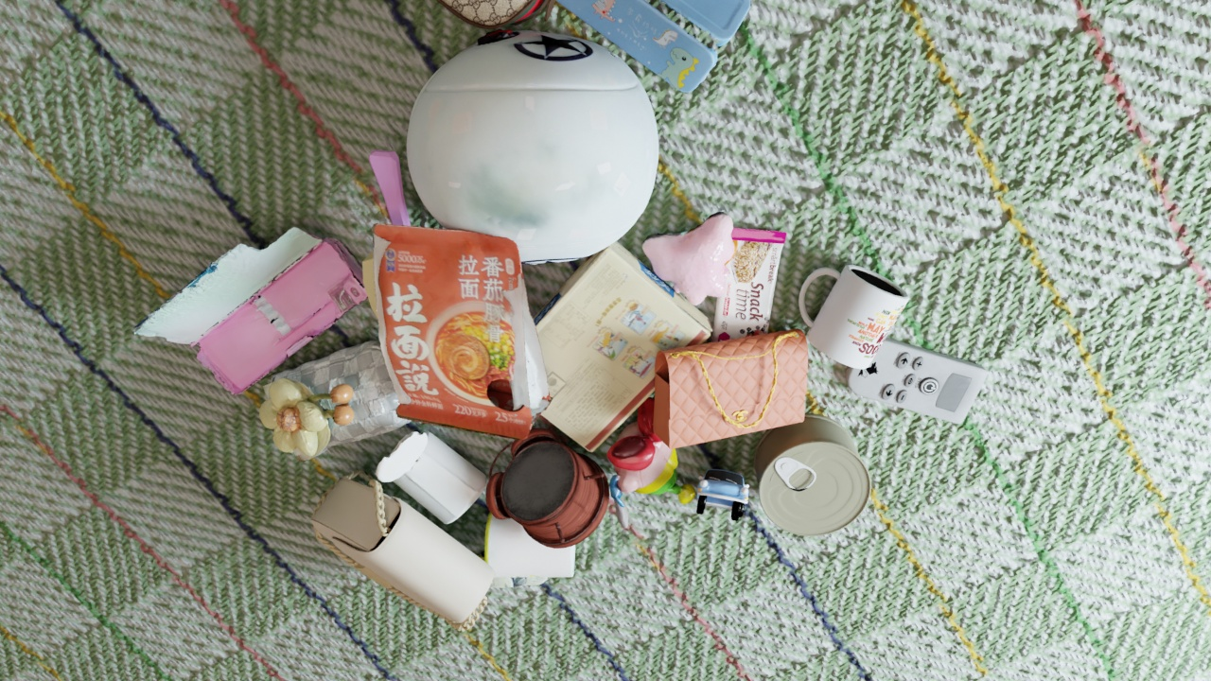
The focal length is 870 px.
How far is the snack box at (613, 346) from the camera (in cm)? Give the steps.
Endpoints: (543, 417), (673, 288)
Actual span ~ 20.8 cm
Span in pixels = sqrt((673 - 543)**2 + (417 - 288)**2) = 183 px
Depth = focal length * actual span / span in pixels = 870 * 20.8 / 183 = 98.9 cm
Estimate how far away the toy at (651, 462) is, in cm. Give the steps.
Endpoints: (641, 405), (686, 504)
Actual span ~ 12.9 cm
Span in pixels = sqrt((686 - 641)**2 + (504 - 405)**2) = 109 px
Depth = focal length * actual span / span in pixels = 870 * 12.9 / 109 = 103.0 cm
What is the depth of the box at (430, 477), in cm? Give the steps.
Endpoints: (393, 450), (474, 503)
Actual span ~ 11.4 cm
Span in pixels = sqrt((474 - 393)**2 + (503 - 450)**2) = 97 px
Depth = focal length * actual span / span in pixels = 870 * 11.4 / 97 = 102.2 cm
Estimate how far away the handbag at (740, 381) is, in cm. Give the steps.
Endpoints: (654, 402), (806, 374)
Actual span ~ 17.2 cm
Span in pixels = sqrt((806 - 654)**2 + (402 - 374)**2) = 155 px
Depth = focal length * actual span / span in pixels = 870 * 17.2 / 155 = 96.5 cm
